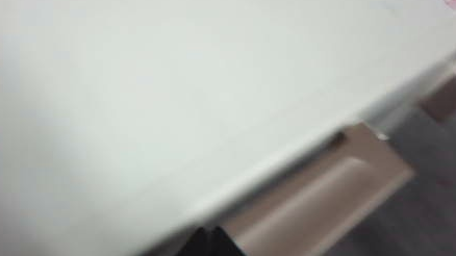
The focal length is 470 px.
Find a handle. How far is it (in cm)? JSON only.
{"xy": [329, 204], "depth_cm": 15.0}
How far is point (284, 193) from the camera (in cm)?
14.8
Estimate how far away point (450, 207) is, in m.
0.44
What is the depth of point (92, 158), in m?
0.13
